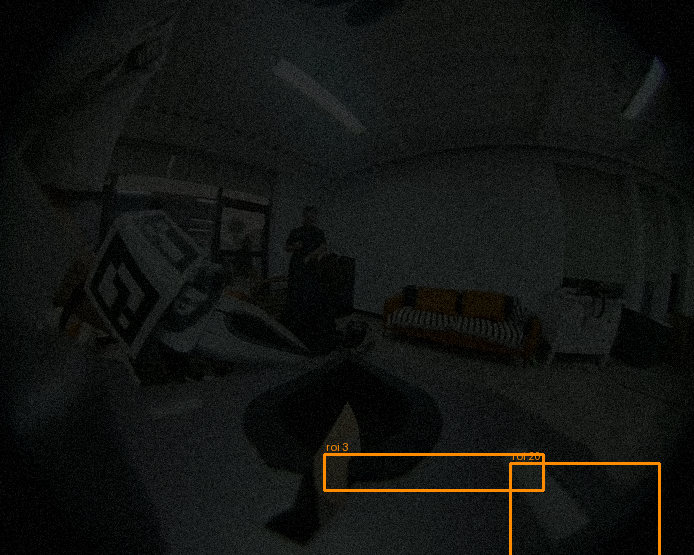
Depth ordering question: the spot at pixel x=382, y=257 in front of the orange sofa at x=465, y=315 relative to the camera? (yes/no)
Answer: no
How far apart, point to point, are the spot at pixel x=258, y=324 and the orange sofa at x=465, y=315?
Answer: approx. 2.07 metres
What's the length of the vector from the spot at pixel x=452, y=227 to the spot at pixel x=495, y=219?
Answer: approx. 0.56 metres
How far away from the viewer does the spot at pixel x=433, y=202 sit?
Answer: approx. 2.04 metres
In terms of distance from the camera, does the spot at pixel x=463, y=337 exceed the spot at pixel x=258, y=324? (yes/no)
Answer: yes
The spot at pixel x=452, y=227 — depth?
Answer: approx. 1.92 metres
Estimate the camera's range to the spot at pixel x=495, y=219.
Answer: approx. 1.59 metres
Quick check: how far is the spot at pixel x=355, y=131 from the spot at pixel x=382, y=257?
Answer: approx. 1.76 metres
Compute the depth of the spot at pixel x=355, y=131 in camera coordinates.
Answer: approx. 1.51 metres
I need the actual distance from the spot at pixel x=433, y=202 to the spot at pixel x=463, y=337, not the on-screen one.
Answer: approx. 1.77 metres
